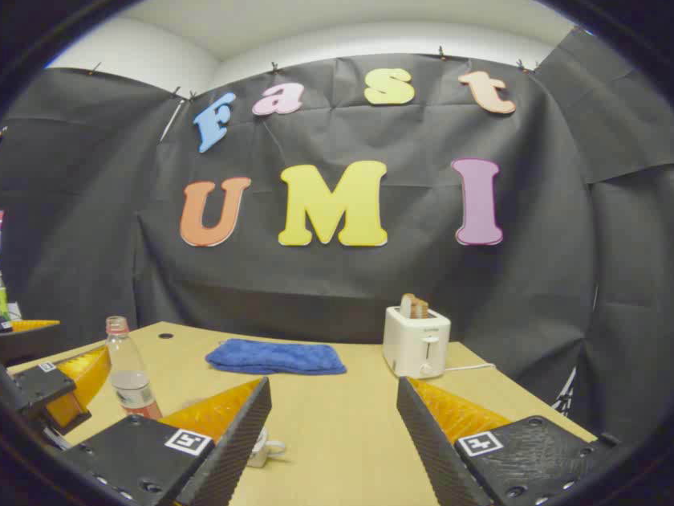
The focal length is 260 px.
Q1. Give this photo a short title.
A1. Gripper facing a tabletop with a toaster

Q2. Looking at this photo, is the spot at [467, 159] or the point at [270, 445] farther from where the picture was taken?
A2. the spot at [467, 159]

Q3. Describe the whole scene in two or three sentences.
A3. A pair of black and orange gripper fingers reaches over a light wooden table holding a folded blue cloth, a white toaster, a clear bottle and a partly hidden white object. Behind the table hangs a black sheet with large colorful letters spelling "Fast UMI". The view is rounded at the edges, as if taken through a wide-angle lens.

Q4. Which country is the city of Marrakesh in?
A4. Marrakesh is in Morocco.

Q5. I'm trying to tell which is farther from the camera, the spot at [278, 272] or the spot at [213, 405].
A5. the spot at [278, 272]

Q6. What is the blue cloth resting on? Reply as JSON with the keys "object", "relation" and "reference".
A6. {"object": "blue cloth", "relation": "on", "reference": "table"}

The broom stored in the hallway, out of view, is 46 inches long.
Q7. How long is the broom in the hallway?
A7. 46 inches

